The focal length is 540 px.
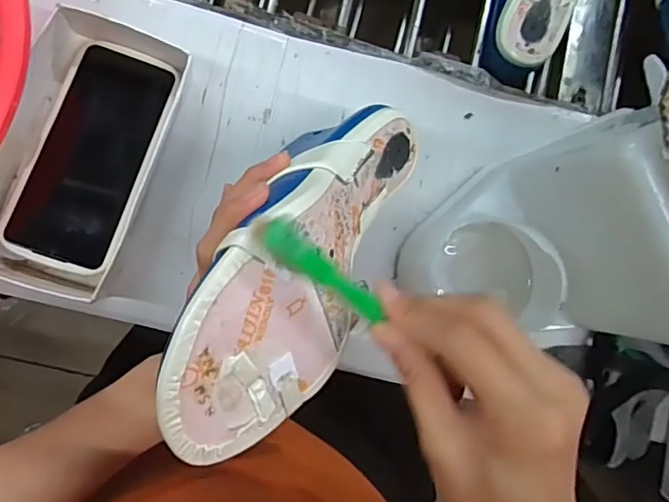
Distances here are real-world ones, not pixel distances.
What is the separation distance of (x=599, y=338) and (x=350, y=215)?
28.4 cm

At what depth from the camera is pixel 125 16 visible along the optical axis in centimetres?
39.5

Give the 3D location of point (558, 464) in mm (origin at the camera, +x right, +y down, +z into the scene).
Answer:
(85, 81, 230)

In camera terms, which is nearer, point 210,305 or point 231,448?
point 210,305

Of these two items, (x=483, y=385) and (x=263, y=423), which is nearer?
(x=483, y=385)

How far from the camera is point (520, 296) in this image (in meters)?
0.428

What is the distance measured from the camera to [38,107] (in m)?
0.374

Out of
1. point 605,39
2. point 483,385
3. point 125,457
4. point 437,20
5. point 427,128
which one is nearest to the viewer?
point 483,385

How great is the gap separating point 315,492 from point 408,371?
15.8 centimetres

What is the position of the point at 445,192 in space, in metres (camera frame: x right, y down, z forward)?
(0.090, -0.050, 0.452)

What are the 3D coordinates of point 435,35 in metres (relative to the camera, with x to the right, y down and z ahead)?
(0.144, -0.310, 0.759)

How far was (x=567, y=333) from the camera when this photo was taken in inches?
19.20

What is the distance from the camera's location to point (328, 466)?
1.284ft

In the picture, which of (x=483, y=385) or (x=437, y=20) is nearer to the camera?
(x=483, y=385)

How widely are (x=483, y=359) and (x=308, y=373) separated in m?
0.087

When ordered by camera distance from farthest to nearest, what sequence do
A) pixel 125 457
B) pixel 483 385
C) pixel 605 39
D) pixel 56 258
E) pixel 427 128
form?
pixel 605 39 → pixel 427 128 → pixel 56 258 → pixel 125 457 → pixel 483 385

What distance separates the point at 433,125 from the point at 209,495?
32.2 centimetres

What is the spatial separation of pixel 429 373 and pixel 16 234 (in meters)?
0.285

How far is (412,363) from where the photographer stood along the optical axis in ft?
0.830

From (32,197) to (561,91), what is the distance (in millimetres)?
468

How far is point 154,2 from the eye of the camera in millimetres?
398

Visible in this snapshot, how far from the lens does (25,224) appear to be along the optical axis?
351 mm

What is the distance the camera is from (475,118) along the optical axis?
0.462 metres
